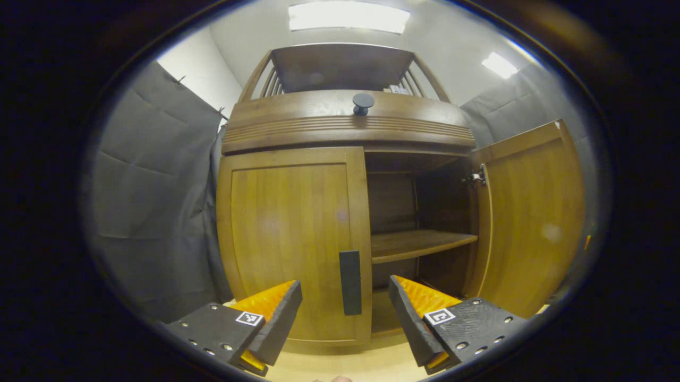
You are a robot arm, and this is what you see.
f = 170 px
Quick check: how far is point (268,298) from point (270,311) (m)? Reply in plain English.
In the real scene, point (268,298) and point (270,311) are separated by 0.018 m, point to point.

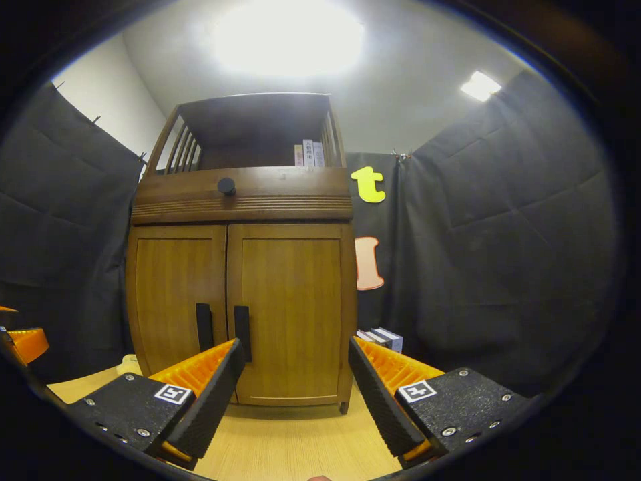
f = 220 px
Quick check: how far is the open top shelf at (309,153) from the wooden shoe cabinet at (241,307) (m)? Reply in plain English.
In the real scene, the open top shelf at (309,153) and the wooden shoe cabinet at (241,307) are separated by 0.622 m, point to point.

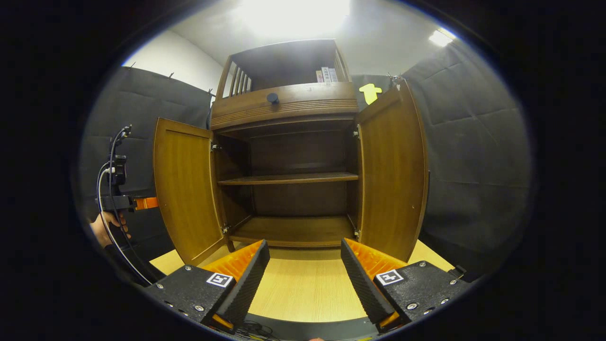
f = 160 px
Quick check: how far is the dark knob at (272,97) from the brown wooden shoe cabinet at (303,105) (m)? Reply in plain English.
In the real scene, the dark knob at (272,97) and the brown wooden shoe cabinet at (303,105) are separated by 0.103 m, point to point.

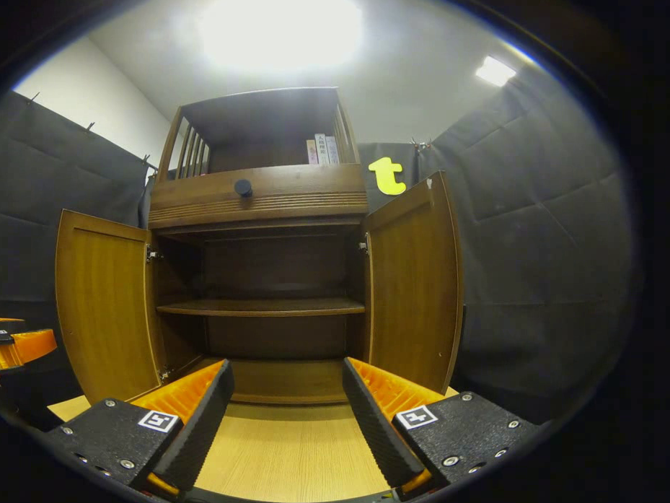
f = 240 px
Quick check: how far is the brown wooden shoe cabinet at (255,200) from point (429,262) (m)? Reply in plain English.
In the real scene, the brown wooden shoe cabinet at (255,200) and point (429,262) are separated by 0.368 m, point to point.

